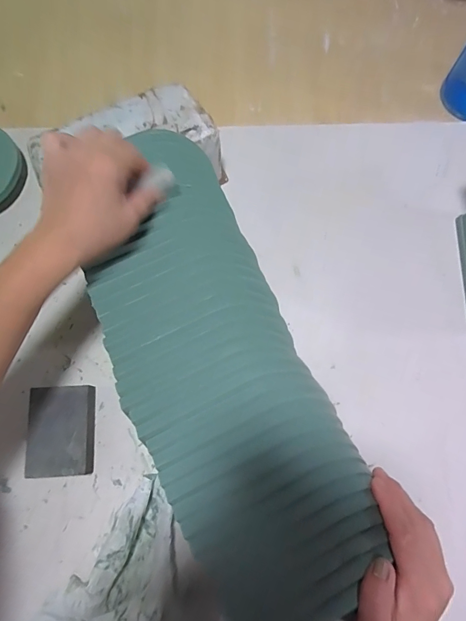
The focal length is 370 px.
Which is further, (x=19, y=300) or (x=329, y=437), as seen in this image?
(x=329, y=437)

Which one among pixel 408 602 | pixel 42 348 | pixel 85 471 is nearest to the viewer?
pixel 408 602

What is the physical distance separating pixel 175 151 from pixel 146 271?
14.8 cm

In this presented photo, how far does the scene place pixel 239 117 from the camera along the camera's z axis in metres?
0.56

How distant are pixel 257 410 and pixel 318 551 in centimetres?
12.0

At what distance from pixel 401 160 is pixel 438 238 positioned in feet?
0.40

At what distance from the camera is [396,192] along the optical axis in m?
0.53

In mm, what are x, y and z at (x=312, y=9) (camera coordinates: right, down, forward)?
(133, -507, 628)

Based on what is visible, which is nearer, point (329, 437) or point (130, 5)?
point (329, 437)

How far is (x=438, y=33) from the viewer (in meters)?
0.61

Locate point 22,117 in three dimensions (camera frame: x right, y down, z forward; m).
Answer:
(-0.339, -0.310, 0.586)

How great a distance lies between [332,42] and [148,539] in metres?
0.76

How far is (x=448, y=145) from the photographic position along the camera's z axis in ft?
1.73

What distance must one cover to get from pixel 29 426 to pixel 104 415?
0.271 feet

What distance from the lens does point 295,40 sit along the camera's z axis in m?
0.61

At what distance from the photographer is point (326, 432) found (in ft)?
1.11

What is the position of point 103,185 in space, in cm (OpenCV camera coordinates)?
(-10.6, -10.2, 29.9)

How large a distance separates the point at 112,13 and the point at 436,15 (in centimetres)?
54.2

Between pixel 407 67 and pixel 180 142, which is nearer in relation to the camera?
pixel 180 142

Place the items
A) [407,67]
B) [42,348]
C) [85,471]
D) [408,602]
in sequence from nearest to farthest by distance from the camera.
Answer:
[408,602] < [85,471] < [42,348] < [407,67]

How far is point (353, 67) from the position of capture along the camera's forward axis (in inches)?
23.34

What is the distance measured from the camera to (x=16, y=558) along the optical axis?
0.40 meters

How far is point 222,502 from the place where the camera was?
0.30 meters
